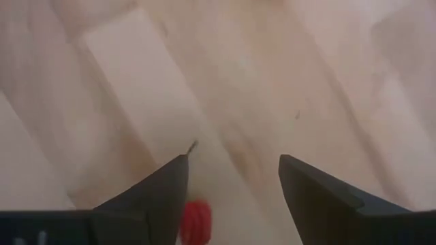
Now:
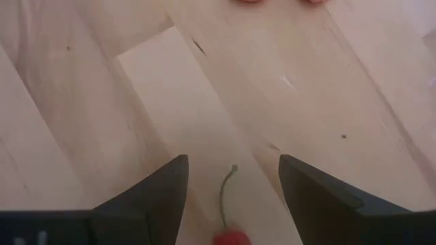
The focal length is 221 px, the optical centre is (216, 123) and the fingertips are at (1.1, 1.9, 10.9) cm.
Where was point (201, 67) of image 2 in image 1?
[169, 51]
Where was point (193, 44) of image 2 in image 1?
[161, 28]
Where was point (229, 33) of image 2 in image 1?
[196, 18]
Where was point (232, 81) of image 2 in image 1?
[199, 66]
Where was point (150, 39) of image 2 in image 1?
[116, 20]
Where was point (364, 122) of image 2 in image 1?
[316, 105]
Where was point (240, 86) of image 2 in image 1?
[206, 71]
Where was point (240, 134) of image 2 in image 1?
[207, 117]
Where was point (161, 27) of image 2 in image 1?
[128, 8]
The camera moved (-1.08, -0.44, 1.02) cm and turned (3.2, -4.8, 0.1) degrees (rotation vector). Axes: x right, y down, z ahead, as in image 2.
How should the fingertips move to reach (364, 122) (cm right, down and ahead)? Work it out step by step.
Match in image 1: (316, 105)
Lens distortion: small
With the camera's turn undone = (316, 105) rotated by (-3.2, 4.8, -0.1) degrees = (339, 117)
Disparity in x = 339 - 364 = -25 px
Pixels from centre = 339 - 216 = 123 px
Depth = (focal length × move right - pixels from centre × move ahead) / disparity = (221 × (-1.08) - 123 × 1.02) / (-25) = (-238.68 - 125.46) / (-25) = -364.14 / (-25) = 14.6 cm
Right of the camera = (x - centre x) × depth / focal length = (364 - 216) × 14.6 / 221 = 9.8 cm
Down from the camera = (y - centre y) × depth / focal length = (122 - 123) × 14.6 / 221 = -0.1 cm
Offset = (right, down, depth) - fingertips = (9.8, -0.1, 14.6) - (1.1, 1.9, 10.9) = (8.7, -2.0, 3.7) cm
Between the fingers? no
